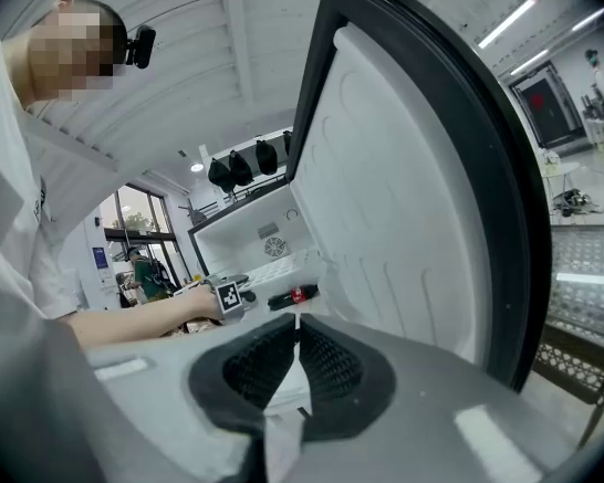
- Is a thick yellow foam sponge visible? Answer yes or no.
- No
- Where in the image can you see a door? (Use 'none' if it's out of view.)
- (418, 171)
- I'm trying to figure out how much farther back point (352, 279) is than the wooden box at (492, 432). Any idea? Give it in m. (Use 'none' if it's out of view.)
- none
